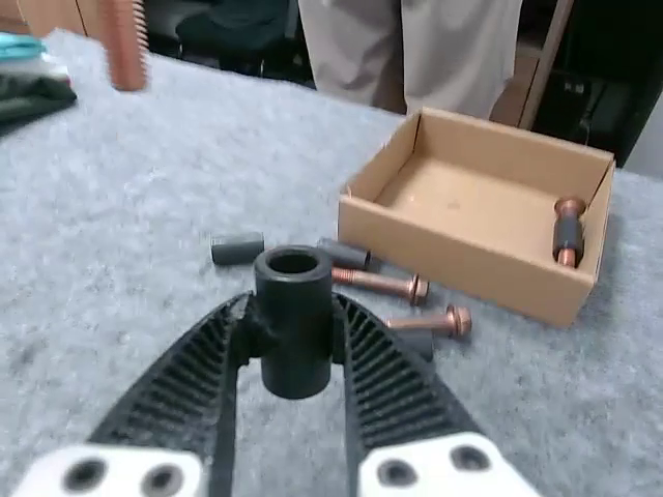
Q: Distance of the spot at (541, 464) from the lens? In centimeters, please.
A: 21.0 centimetres.
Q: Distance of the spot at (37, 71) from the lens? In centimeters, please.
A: 45.8 centimetres.
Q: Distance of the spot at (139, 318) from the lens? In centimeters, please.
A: 27.3 centimetres.
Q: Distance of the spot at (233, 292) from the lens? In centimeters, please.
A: 28.9 centimetres.
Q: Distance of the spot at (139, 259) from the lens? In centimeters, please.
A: 31.1 centimetres.
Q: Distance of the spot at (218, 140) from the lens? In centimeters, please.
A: 43.5 centimetres.
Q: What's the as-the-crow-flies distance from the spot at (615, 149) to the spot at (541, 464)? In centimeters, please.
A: 156.4 centimetres.
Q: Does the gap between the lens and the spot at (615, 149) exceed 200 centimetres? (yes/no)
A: No.
